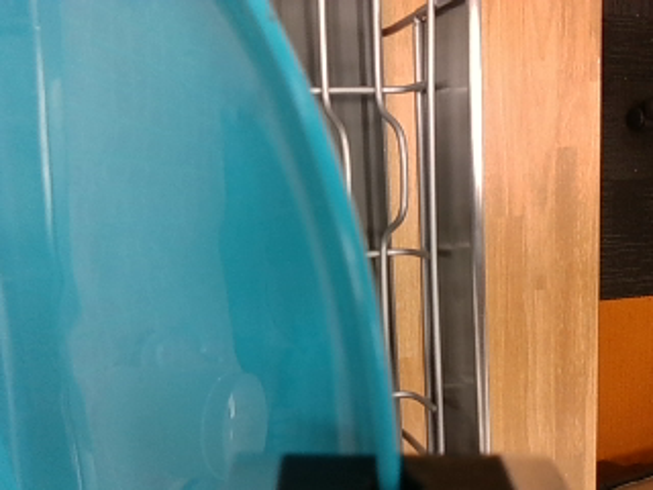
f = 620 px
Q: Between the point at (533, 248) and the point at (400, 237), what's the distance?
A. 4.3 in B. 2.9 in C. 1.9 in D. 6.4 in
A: A
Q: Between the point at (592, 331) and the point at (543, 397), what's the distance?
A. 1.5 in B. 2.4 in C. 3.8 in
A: B
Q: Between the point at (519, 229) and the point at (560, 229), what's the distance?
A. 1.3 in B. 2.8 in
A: A
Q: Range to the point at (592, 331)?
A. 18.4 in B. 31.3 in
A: A
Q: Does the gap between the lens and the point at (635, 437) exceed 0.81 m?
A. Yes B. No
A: A
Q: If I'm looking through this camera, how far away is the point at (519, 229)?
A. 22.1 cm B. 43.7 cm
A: B
